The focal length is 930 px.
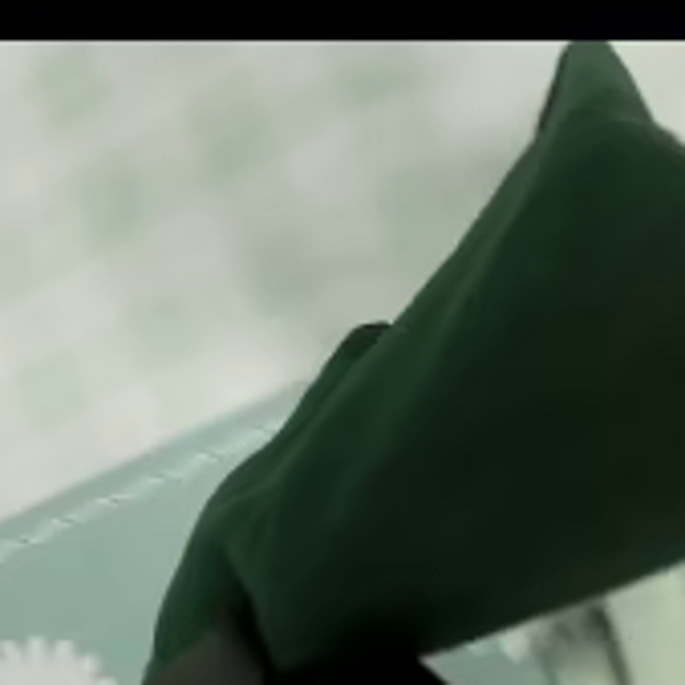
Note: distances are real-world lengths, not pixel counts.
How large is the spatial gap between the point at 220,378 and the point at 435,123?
0.184m

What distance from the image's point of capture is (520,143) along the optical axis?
0.492 meters

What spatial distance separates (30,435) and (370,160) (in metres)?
0.270

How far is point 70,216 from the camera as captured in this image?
0.560 m

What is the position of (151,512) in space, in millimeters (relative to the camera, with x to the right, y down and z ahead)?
(-116, 104, 554)

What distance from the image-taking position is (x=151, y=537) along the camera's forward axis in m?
0.555

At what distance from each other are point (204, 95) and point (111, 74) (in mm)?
60

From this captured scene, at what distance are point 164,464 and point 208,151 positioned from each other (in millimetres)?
184

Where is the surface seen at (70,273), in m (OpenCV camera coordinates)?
(-0.165, -0.042, 0.562)

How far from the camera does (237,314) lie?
536mm

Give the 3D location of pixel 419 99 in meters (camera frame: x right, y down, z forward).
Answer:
(0.040, -0.126, 0.504)

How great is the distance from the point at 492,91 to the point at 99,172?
0.229 meters

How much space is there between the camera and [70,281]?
22.12 inches

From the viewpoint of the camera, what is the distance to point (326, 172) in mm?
519

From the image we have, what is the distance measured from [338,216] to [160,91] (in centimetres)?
12.8

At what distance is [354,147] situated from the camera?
51.4 cm

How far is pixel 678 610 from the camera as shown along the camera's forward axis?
45.1 cm

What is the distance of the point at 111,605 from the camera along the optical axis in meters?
0.564
